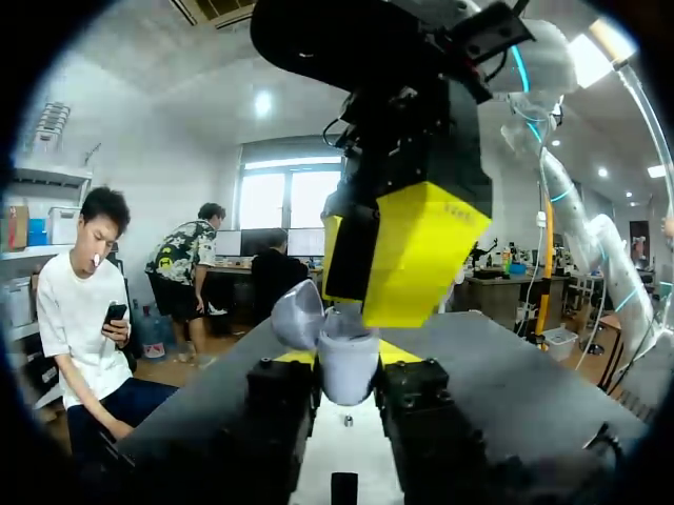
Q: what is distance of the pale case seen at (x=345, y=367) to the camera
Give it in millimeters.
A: About 73 millimeters.
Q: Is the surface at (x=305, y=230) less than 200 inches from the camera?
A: Yes.
